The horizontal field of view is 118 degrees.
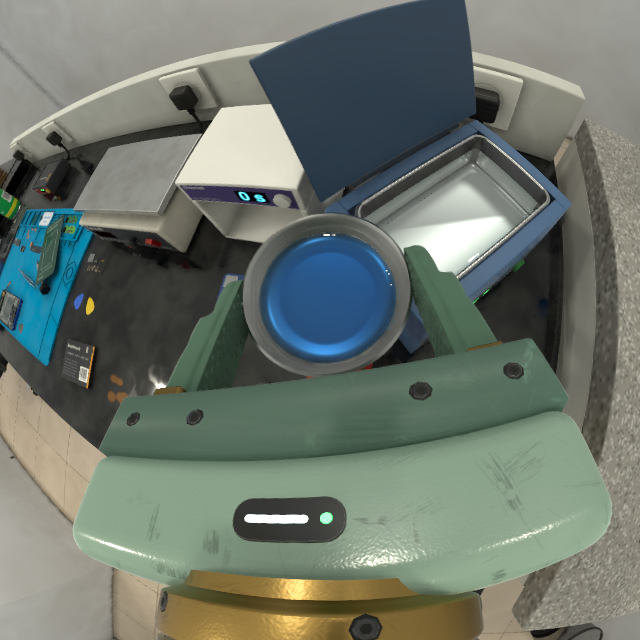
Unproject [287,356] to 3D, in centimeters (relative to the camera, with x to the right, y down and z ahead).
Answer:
(-1.5, 1.7, 13.9)

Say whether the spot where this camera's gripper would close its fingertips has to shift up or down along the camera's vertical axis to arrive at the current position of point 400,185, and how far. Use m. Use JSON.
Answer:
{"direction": "up", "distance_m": 0.085}

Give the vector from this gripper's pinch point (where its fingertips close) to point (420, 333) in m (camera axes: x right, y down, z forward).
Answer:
(0.067, 0.029, 0.056)

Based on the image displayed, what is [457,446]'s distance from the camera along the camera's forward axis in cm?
4.6

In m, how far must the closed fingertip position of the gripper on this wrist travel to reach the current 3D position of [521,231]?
0.158

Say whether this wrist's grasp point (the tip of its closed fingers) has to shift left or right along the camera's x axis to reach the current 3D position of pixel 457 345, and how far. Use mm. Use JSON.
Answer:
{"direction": "right", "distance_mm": 37}

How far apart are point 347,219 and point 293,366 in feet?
0.245

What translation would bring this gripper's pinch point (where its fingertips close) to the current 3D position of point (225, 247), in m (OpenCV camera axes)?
(-0.120, -0.070, 0.216)

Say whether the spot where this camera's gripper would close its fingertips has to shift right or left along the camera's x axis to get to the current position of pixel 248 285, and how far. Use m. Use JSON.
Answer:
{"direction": "left", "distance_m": 0.037}

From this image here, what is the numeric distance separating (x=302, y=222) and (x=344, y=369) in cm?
7.5

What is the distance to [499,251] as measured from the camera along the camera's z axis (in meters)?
0.189

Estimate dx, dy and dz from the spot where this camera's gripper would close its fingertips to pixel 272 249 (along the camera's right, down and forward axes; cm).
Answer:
(-2.6, -1.6, 0.1)

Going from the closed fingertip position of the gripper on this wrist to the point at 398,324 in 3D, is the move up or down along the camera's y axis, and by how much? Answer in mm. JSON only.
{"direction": "down", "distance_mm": 22}

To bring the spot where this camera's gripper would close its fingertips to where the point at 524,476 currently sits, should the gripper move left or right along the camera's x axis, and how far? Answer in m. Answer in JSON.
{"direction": "right", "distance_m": 0.030}

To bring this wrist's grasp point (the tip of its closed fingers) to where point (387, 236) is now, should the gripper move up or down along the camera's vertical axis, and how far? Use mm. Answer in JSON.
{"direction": "up", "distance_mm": 19}

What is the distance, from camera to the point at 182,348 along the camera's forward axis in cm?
34.5

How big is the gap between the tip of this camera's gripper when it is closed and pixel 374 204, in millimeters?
107

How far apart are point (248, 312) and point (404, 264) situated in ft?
0.246

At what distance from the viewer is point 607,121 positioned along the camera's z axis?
2.878 feet

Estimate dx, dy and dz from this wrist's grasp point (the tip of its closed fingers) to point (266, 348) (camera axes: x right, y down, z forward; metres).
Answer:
(-0.026, 0.032, -0.014)
